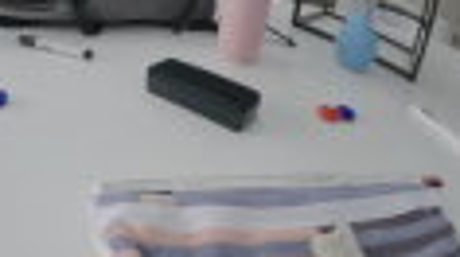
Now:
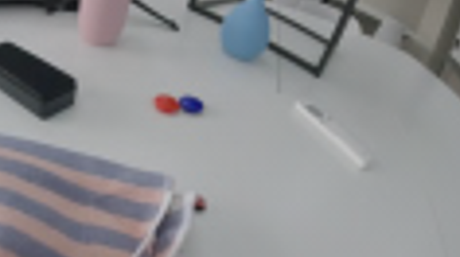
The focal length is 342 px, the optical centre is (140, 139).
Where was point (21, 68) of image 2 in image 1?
[203, 83]
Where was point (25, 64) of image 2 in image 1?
[205, 79]
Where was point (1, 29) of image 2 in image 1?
[140, 48]
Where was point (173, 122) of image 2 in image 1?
[338, 129]
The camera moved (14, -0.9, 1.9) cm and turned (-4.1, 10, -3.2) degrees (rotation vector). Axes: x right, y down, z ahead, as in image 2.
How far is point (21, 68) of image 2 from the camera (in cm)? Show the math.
Same point in image 1: (203, 83)
Lens distortion: too large to triangulate
Depth ≈ 35.4 cm
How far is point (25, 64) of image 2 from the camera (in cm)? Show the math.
Same point in image 1: (205, 79)
Lens distortion: too large to triangulate
Depth ≈ 36.1 cm
